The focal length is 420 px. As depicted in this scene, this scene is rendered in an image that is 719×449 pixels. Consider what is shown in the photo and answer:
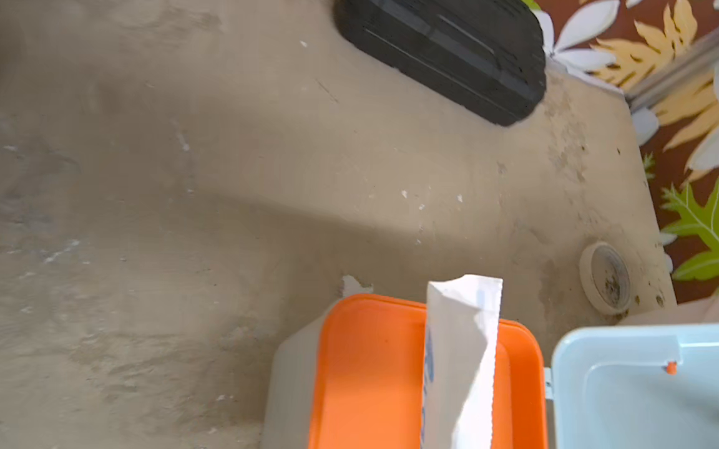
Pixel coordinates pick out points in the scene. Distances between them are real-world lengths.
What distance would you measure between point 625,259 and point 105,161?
60.7 centimetres

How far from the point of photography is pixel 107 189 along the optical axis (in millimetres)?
330

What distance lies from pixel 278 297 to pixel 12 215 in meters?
0.17

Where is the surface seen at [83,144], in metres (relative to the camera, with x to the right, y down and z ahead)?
(-0.183, -0.049, 0.335)

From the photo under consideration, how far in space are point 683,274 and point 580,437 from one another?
55.7 centimetres

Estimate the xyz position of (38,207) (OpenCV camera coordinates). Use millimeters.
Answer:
(-198, -7, 312)

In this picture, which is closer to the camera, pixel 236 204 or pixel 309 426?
pixel 309 426

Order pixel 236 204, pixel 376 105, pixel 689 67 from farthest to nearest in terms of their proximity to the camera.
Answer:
pixel 689 67, pixel 376 105, pixel 236 204

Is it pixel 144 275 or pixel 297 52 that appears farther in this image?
pixel 297 52

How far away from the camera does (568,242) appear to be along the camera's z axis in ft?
1.68

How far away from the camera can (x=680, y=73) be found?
657 mm

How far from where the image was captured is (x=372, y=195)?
414mm

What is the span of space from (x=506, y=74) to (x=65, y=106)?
38.5 centimetres

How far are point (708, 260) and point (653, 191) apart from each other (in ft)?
0.52

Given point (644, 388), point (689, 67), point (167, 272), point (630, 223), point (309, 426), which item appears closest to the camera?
point (309, 426)

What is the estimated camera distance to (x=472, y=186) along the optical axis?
0.47 meters

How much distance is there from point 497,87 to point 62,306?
0.42m

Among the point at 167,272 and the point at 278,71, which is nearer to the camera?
the point at 167,272

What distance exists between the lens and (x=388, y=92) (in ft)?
1.53

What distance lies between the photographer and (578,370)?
0.27 metres

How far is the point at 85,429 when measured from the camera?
10.95 inches

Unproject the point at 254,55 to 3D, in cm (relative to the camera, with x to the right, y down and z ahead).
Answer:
(-8.8, -14.0, 41.4)

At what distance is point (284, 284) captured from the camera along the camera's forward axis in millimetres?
352
